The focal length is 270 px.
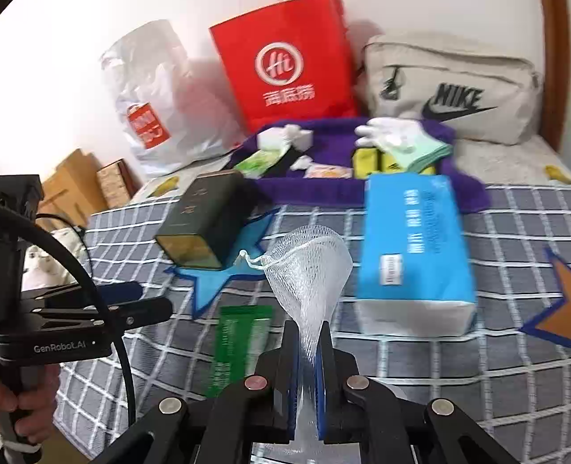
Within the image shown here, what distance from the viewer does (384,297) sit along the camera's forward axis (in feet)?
0.56

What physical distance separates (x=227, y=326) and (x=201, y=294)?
2.45 inches

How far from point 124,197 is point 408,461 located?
1.04 metres

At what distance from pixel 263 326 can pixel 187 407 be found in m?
0.18

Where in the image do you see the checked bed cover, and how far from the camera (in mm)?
(501, 384), 128 mm

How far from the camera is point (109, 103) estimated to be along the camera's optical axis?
681mm

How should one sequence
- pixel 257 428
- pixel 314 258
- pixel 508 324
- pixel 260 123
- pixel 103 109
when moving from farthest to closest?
pixel 103 109
pixel 260 123
pixel 508 324
pixel 314 258
pixel 257 428

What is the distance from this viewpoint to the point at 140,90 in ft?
1.39

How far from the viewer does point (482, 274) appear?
0.686ft

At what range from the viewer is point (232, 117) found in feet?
1.81

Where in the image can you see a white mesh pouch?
(312, 264)

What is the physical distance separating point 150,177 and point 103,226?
0.593 feet

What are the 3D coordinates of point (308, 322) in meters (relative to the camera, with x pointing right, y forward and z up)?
(0.010, 0.112, -0.038)

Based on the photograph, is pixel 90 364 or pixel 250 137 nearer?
pixel 90 364

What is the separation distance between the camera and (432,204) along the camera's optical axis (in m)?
0.22

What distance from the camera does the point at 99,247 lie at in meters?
0.45

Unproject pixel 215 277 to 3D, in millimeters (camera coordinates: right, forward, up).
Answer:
(-82, 308, -51)

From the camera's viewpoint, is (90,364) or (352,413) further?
(90,364)

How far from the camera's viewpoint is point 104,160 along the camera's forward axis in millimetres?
850
